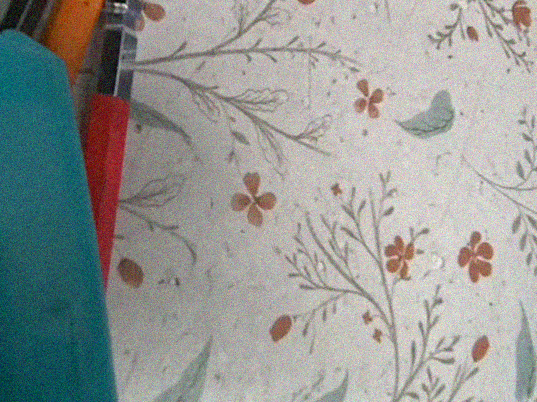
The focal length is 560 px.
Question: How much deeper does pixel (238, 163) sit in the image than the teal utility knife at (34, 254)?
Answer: 5.3 cm

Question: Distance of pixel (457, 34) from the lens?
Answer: 21.6 cm

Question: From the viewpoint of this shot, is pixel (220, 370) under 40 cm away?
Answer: yes

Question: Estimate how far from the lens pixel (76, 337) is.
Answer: 11.8 cm

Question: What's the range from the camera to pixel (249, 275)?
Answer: 16.8 cm

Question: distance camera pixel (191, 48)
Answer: 15.8 cm

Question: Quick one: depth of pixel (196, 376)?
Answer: 15.8 cm

